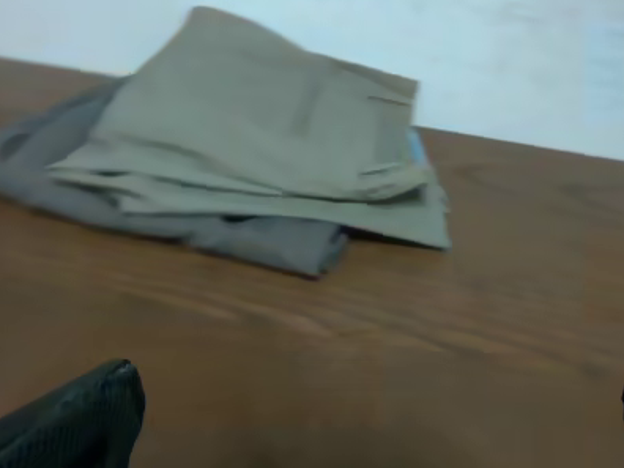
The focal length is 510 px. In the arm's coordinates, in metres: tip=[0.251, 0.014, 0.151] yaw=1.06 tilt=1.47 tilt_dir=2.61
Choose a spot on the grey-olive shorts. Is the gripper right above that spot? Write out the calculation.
Grey-olive shorts: pixel (265, 128)
Going straight down, the gripper lands: below the picture
Error right in the picture: about -0.090 m
Error up in the picture: about 0.370 m
Picture right, in the arm's axes = (cos(yaw), sin(yaw)) = (cos(1.06), sin(1.06)) = (0.489, 0.872)
Picture up, in the arm's axes = (-sin(yaw), cos(yaw)) = (-0.872, 0.489)
Move = error right * picture right + error up * picture up = -0.090 * (0.489, 0.872) + 0.370 * (-0.872, 0.489) = (-0.367, 0.102) m
Target = tip + move = (0.251, 0.014) + (-0.367, 0.102) = (-0.116, 0.116) m
Distance to move = sqrt((-0.367)^2 + 0.102^2) = 0.381 m
Lined up (within 0.02 m)? 0.381 >= 0.02, so no
